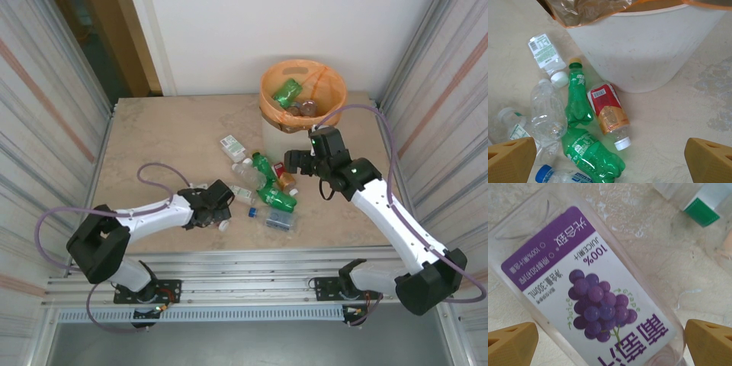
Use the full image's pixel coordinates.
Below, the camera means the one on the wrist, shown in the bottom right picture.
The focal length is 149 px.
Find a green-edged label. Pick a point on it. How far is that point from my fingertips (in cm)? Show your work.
Where the fingertips would meet: pixel (609, 327), depth ~ 9.4 cm
Green-edged label: pixel (703, 209), depth ~ 9.4 cm
Ahead = object depth - fingertip depth = 9.4 - 9.4 = 0.0 cm
Right of the fingertips ~ 6.0 cm
Down from the fingertips ~ -7.5 cm
Total distance = sqrt(ahead**2 + right**2 + down**2) = sqrt(0.0**2 + 6.0**2 + (-7.5)**2) = 9.6 cm
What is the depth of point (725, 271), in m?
0.128
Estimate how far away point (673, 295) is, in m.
0.127
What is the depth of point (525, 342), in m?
0.084
